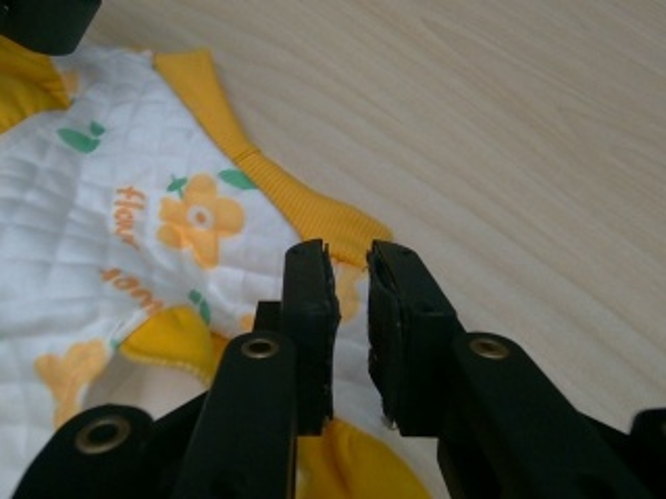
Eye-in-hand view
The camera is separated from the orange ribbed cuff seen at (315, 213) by 13.9 cm.
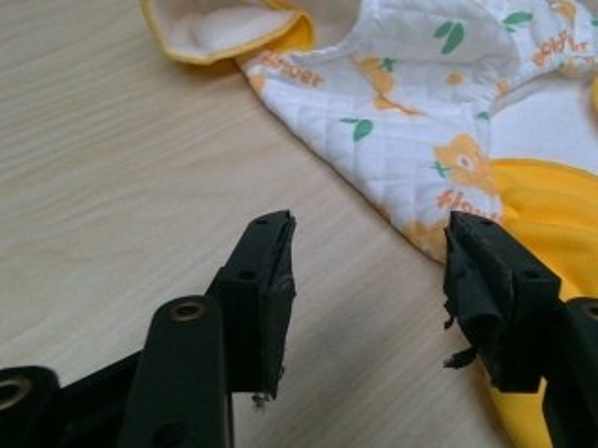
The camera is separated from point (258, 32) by 18.0 cm.
